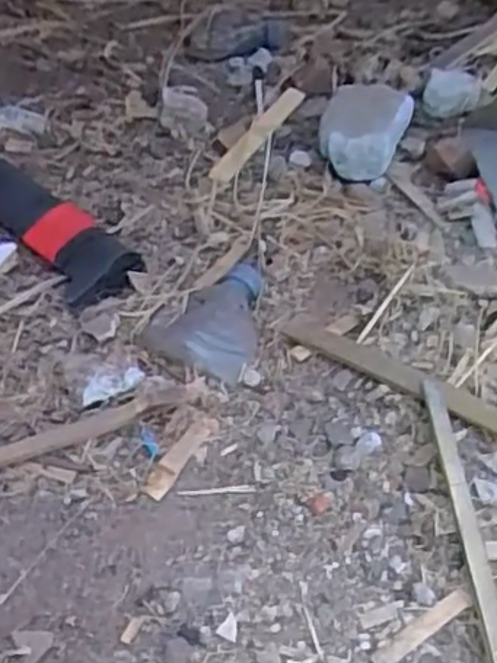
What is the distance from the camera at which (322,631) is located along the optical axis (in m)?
0.49

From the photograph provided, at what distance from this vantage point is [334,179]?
83.3cm

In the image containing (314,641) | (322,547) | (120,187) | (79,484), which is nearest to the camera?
(314,641)

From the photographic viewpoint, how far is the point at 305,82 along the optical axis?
0.97 m

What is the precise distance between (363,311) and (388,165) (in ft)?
0.73

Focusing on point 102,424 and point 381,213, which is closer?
point 102,424

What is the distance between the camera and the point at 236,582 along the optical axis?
515 millimetres

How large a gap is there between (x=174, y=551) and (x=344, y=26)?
2.526ft

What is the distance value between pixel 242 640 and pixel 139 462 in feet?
0.55

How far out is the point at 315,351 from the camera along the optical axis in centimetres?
66.7

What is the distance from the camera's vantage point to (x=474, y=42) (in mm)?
972

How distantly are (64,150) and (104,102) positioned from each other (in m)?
0.08

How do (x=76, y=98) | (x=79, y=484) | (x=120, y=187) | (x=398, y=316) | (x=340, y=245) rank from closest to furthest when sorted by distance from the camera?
(x=79, y=484), (x=398, y=316), (x=340, y=245), (x=120, y=187), (x=76, y=98)

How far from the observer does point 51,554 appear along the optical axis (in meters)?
0.56

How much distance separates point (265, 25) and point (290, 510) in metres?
0.72

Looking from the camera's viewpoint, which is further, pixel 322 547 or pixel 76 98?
pixel 76 98

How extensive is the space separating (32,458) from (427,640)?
313mm

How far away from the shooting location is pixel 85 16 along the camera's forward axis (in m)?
1.13

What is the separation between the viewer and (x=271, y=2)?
3.806 ft

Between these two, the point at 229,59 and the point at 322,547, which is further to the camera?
the point at 229,59

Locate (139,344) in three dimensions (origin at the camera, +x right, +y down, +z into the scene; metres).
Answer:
(-0.088, 0.012, 0.678)

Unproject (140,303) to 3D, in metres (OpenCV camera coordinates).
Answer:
(-0.092, -0.022, 0.724)

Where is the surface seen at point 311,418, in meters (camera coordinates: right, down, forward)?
(0.049, 0.068, 0.623)
